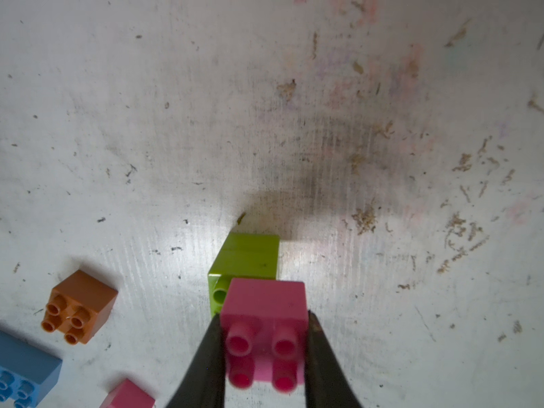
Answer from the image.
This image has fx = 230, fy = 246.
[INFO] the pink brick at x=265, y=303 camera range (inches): 3.5
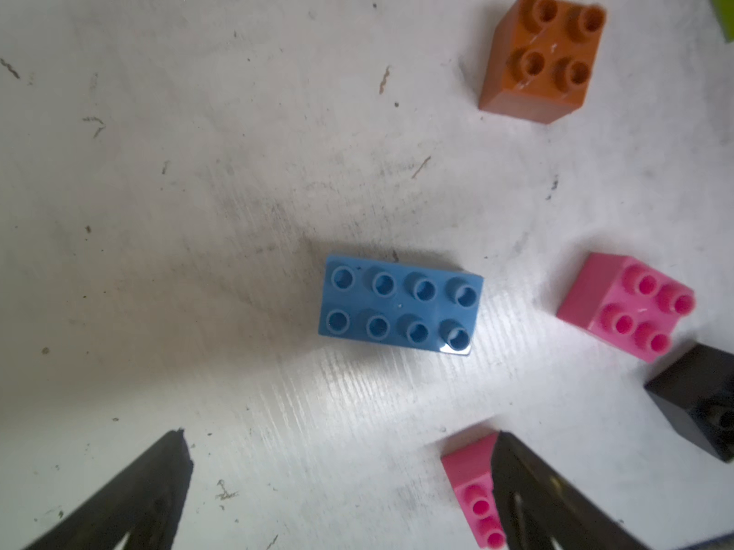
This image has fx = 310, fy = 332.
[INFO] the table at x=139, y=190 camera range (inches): 5.1
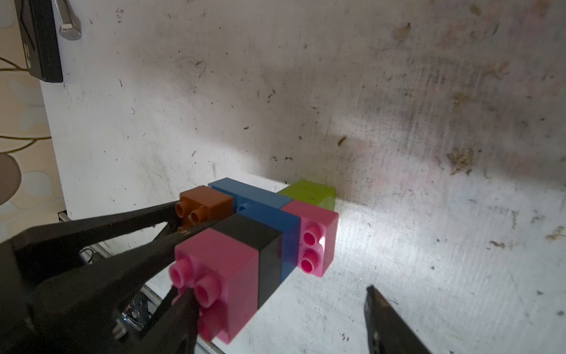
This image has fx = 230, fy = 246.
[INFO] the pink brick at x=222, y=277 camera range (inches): 3.6
